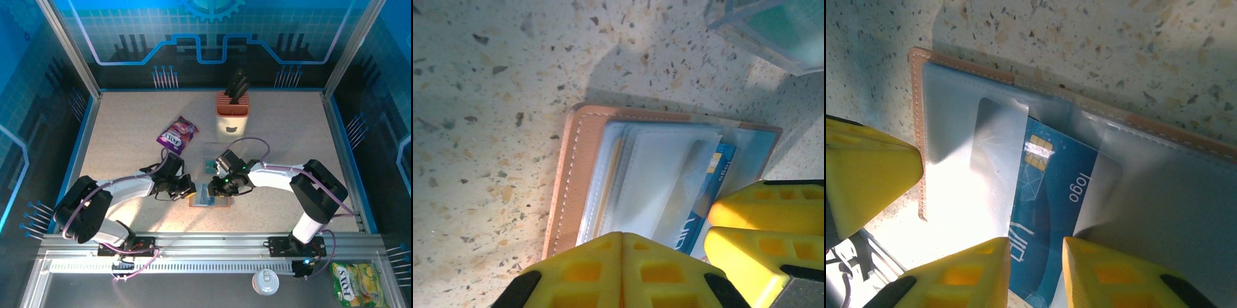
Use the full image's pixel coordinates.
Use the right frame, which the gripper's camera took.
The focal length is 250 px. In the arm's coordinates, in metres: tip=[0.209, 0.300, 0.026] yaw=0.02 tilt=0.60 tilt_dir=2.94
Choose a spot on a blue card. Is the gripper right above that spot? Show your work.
Blue card: pixel (1043, 206)
Where the gripper would land: (1044, 240)
Offset right in the image ≈ -0.001 m
Offset up in the image ≈ 0.015 m
Image right, in the arm's axes = (cos(yaw), sin(yaw)) = (cos(0.02), sin(0.02)) = (1.000, 0.020)
Image up, in the arm's axes = (-sin(yaw), cos(yaw)) = (-0.020, 1.000)
Move = offset right * image right + offset up * image up = -0.001 * (1.000, 0.020) + 0.015 * (-0.020, 1.000) = (-0.001, 0.015) m
New position = tip + move = (0.209, 0.300) + (-0.001, 0.015) = (0.208, 0.315) m
Length of the move = sqrt((-0.001)^2 + 0.015^2) = 0.015 m
Lined up (within 0.02 m)? 0.015 < 0.02, so yes
